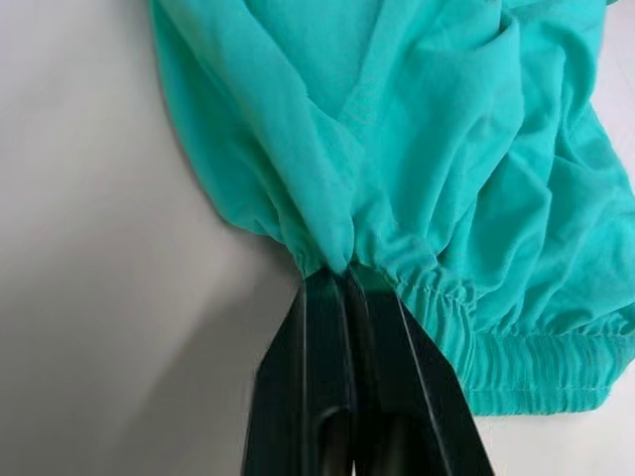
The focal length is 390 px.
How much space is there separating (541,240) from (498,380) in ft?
0.161

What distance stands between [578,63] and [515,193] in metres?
0.065

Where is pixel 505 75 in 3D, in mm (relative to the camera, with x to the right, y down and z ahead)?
(58, -50, 119)

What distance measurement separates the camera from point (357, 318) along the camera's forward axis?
71 millimetres

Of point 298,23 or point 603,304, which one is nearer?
point 298,23

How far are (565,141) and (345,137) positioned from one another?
0.105 m

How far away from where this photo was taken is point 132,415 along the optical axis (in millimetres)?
75

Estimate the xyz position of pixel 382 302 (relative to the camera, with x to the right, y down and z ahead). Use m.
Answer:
(0.012, 0.012, 0.071)

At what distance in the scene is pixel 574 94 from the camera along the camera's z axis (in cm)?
15.1

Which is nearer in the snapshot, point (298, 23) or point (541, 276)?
point (298, 23)

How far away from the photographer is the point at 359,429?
0.201ft

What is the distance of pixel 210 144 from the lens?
9.1 cm

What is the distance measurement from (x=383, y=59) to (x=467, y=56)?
0.093 feet

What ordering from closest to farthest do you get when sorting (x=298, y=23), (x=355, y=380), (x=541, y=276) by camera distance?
(x=355, y=380)
(x=298, y=23)
(x=541, y=276)

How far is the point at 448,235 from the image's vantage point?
11.4 cm

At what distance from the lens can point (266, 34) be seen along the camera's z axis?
85mm

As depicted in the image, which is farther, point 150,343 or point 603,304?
point 603,304

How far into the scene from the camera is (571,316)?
139mm

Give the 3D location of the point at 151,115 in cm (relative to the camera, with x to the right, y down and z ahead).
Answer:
(-4.0, -2.9, 9.2)

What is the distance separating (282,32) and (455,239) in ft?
0.250

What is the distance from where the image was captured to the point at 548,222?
5.48 inches

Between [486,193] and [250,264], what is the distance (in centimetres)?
8.5

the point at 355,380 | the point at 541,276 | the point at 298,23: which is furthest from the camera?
the point at 541,276
